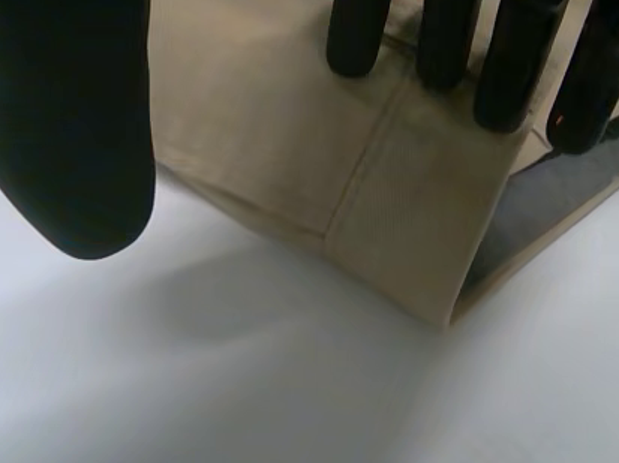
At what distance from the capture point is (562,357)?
23.4 cm

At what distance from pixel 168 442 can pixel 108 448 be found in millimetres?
17

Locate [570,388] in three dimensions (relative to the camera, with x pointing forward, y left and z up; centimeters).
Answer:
(22.6, -10.3, -6.2)

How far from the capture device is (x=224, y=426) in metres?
0.189

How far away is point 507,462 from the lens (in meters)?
0.204

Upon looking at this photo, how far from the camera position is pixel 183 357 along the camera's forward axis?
199 millimetres

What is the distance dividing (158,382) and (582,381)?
0.529 feet

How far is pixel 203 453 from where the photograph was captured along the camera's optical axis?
183 mm

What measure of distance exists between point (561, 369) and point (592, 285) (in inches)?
2.03

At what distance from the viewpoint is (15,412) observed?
0.180 m

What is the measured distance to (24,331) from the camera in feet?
0.634

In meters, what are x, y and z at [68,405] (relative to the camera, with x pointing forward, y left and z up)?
(0.184, 0.072, -0.052)

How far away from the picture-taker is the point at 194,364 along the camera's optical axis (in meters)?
0.198

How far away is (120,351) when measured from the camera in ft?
0.643

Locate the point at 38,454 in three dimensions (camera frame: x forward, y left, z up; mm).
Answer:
(175, 76, -63)
